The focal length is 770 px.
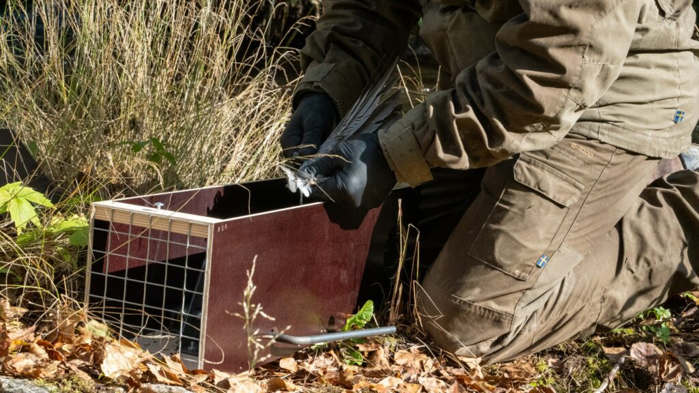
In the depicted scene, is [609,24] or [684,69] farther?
[684,69]

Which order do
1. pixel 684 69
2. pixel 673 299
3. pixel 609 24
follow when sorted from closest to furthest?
1. pixel 609 24
2. pixel 684 69
3. pixel 673 299

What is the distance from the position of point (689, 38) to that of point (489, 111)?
3.01ft

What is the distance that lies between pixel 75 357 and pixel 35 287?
0.31 metres

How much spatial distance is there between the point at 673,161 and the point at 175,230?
7.65 feet

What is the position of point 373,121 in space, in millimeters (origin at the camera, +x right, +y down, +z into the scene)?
(90, -289, 2947)

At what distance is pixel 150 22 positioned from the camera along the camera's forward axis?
3580 millimetres

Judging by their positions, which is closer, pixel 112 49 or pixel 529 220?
pixel 529 220

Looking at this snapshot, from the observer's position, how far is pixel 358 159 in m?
2.57

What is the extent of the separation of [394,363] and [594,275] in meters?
0.84

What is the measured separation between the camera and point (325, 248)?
2.51 meters

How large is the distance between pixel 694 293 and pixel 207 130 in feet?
7.52

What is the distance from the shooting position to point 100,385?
2.06 meters

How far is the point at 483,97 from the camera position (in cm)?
246

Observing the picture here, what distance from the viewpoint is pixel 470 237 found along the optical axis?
2758mm

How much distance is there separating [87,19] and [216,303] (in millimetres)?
1967

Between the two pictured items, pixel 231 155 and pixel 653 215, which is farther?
pixel 231 155

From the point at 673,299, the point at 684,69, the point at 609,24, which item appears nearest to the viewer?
the point at 609,24

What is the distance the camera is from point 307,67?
359cm

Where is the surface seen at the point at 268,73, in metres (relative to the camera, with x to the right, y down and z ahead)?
(-0.46, -0.70, 4.36)

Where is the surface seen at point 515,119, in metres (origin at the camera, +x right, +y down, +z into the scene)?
(0.53, -0.25, 2.45)

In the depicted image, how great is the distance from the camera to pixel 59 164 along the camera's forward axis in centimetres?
323

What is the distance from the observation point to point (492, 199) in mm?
2732
